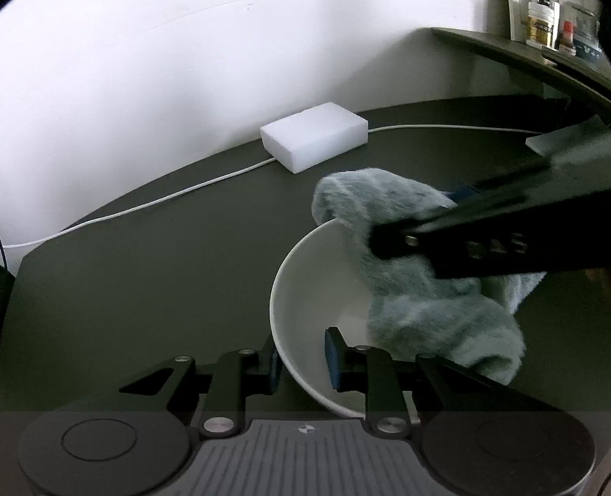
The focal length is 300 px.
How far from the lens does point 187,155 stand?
34.7 centimetres

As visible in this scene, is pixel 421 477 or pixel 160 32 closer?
pixel 421 477

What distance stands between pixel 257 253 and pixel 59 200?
322mm

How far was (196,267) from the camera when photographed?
233mm

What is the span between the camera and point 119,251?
0.27 metres

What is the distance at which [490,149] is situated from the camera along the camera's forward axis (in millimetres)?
290

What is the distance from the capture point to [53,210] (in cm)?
30.8

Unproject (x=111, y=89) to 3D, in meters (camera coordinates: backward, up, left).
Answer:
(-0.247, 0.181, 0.220)

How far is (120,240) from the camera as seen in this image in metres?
0.28

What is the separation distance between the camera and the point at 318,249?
0.15 meters

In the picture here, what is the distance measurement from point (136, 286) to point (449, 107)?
1.534 ft

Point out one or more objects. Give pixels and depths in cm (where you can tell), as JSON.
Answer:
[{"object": "white charger block", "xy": [315, 141], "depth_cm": 28.7}, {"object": "thin white cable", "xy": [144, 205]}, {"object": "plain white wall", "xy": [144, 68], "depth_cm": 24.8}, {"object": "white bowl", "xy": [315, 282], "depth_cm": 14.9}, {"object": "dark bench", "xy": [144, 275], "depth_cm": 23.7}, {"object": "fluffy blue-grey cloth", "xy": [422, 302]}]

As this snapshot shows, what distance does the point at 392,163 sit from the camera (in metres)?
0.29

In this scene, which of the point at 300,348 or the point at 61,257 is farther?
the point at 61,257

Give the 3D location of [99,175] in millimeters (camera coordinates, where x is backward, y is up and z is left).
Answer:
(-312, 95, 269)

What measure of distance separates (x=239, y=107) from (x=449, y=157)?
0.25 m

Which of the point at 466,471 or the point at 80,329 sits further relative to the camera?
the point at 80,329

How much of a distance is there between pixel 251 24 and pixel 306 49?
7.4cm
